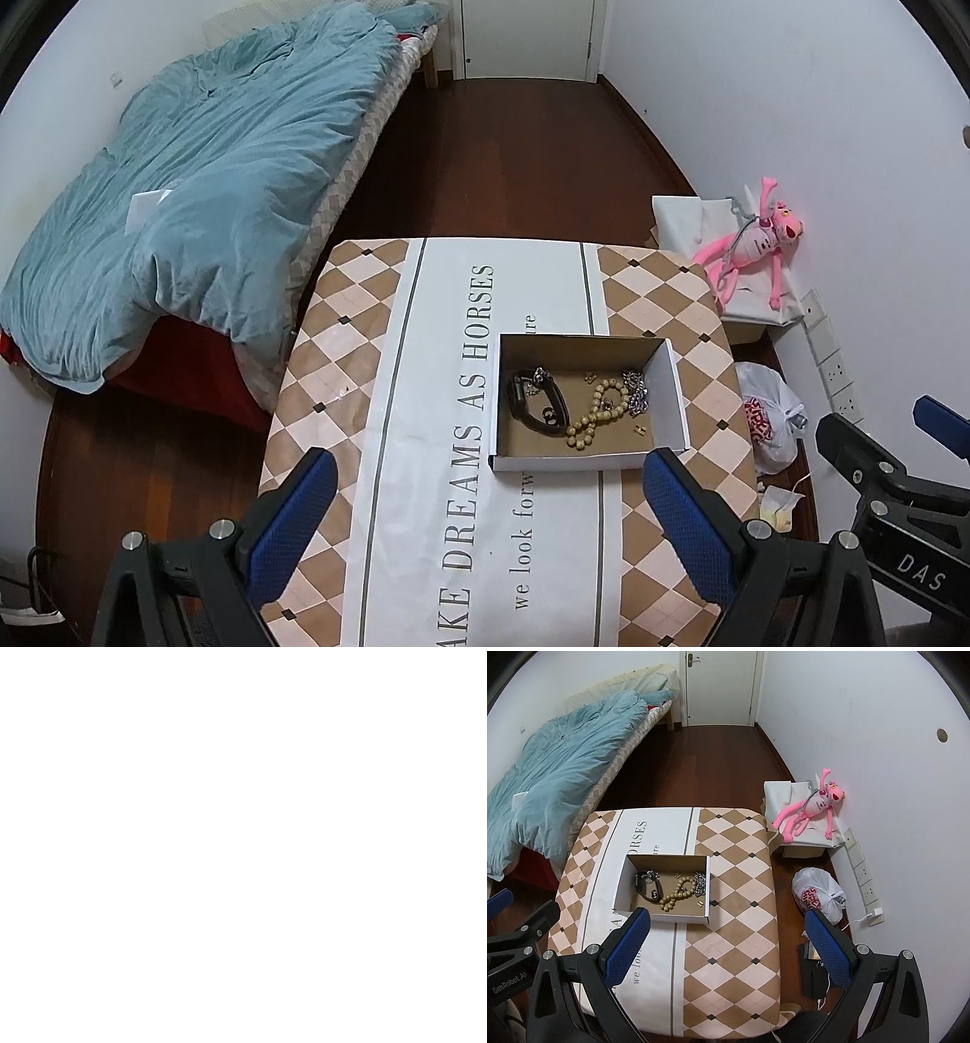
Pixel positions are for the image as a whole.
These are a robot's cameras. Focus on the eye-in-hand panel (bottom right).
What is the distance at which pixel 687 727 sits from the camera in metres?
1.93

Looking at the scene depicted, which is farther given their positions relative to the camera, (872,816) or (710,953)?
(872,816)

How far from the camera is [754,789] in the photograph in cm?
127.1

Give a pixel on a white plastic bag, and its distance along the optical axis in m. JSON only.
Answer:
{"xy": [817, 892], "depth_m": 0.681}

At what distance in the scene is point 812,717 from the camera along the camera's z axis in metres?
0.79

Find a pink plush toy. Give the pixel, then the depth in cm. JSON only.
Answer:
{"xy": [810, 808], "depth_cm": 81.4}

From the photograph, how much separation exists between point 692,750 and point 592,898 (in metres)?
1.65

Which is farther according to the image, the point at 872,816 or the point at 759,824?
the point at 872,816

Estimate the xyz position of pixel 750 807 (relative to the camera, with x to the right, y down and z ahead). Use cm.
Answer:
(14.5, -31.7, 116.9)

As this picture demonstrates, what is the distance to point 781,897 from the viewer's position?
843 mm

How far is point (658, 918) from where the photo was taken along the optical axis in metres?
0.31

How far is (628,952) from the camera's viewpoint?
0.07 meters

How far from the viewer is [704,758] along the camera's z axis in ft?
4.81

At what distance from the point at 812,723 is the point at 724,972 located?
1251 millimetres

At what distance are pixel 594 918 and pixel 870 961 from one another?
0.47 meters

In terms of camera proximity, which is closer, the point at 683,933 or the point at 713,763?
the point at 683,933

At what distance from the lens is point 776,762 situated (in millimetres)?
1509

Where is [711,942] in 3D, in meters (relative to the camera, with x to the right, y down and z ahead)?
(-0.032, 0.167, 0.332)

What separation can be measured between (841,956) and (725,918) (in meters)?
0.31
